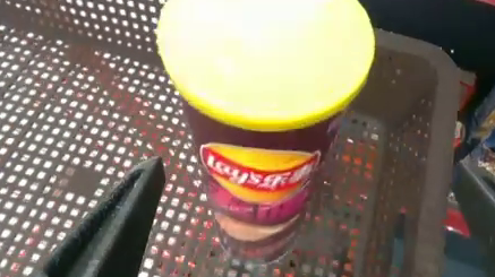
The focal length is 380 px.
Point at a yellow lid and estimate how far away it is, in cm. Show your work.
Position in the image: (267, 44)
Endpoints: (162, 57), (373, 57)
Span in the image = 373 - 162 = 211 px
Physical span ≈ 7.2 cm
Distance from the camera = focal length · physical span / span in the image = 380 · 7.2 / 211 = 13.0 cm
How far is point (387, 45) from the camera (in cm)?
31.7
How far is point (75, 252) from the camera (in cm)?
9.0
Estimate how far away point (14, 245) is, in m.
0.31
